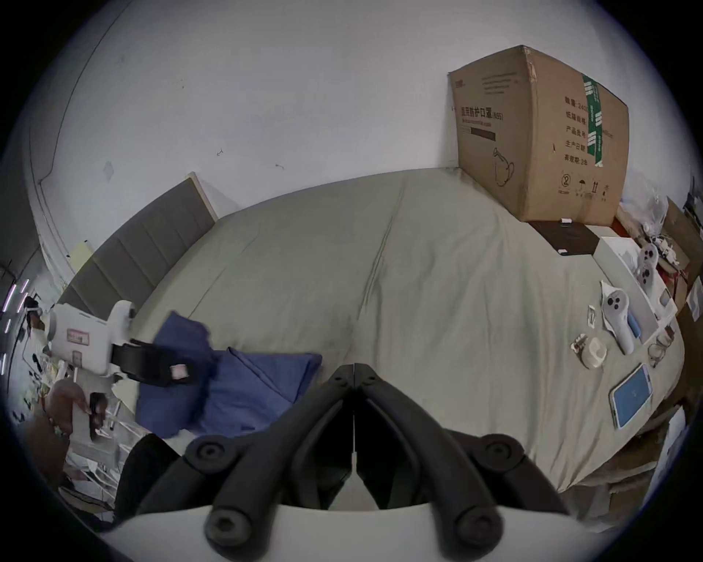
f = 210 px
Along the viewing direction, how far away is pixel <313, 152>? Use cm. 91.1 centimetres.
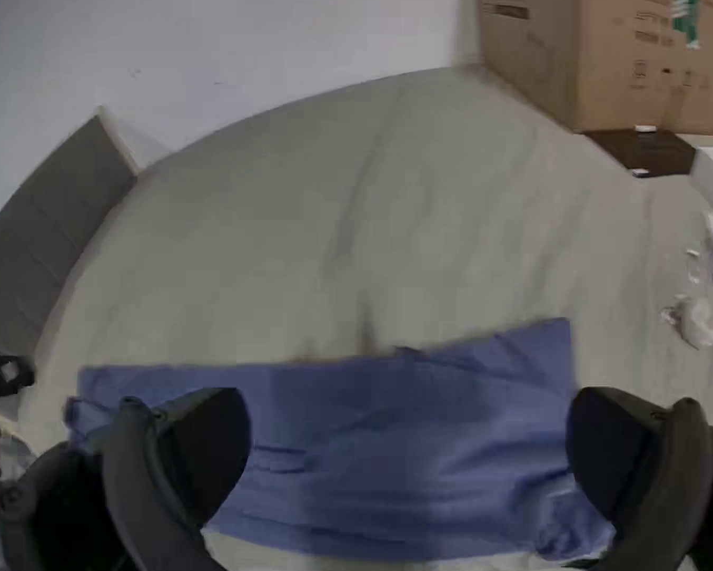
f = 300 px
Along the viewing direction, how far away is pixel <393, 497>? Use cm. 19.6 centimetres.
